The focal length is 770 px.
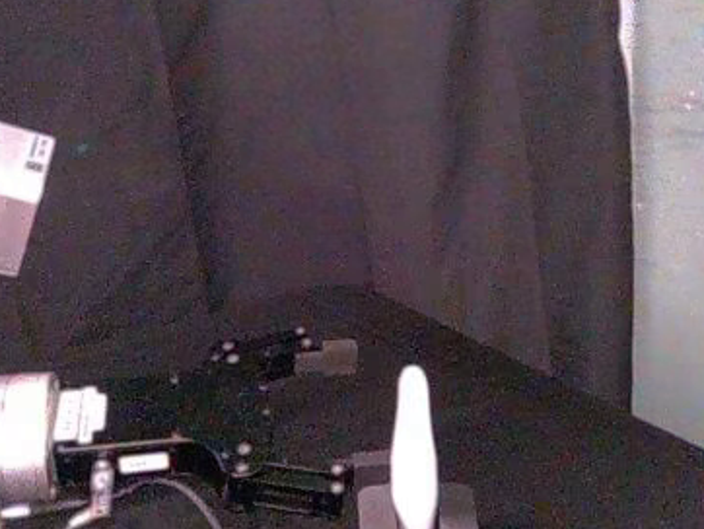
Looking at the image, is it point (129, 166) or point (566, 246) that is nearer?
point (129, 166)

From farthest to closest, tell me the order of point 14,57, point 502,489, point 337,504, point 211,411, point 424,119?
point 424,119, point 14,57, point 502,489, point 211,411, point 337,504

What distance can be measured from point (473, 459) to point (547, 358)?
0.449 metres

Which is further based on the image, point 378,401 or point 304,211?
point 304,211

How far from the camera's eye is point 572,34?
0.831 meters

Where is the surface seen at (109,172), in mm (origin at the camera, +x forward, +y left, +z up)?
(767, 243, 93)

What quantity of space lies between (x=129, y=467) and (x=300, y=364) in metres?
0.104

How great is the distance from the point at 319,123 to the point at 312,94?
3.4 cm

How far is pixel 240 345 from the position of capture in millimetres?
411

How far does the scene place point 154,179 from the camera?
0.788 metres

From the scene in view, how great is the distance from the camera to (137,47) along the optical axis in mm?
741

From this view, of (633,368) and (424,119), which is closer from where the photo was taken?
(424,119)

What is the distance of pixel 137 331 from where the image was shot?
2.709 feet

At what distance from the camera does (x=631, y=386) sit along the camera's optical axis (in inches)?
37.38

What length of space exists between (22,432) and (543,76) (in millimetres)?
692

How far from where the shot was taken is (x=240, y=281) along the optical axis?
872 mm

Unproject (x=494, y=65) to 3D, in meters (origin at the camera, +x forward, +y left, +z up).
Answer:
(0.856, -0.162, 0.227)

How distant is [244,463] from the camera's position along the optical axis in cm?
34.7

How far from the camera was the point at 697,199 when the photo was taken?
0.828 meters

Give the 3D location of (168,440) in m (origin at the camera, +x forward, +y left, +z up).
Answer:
(0.355, 0.084, -0.080)

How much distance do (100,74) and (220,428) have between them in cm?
49.1

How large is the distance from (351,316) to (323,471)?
18.58 inches

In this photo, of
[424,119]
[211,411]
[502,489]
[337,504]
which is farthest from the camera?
[424,119]
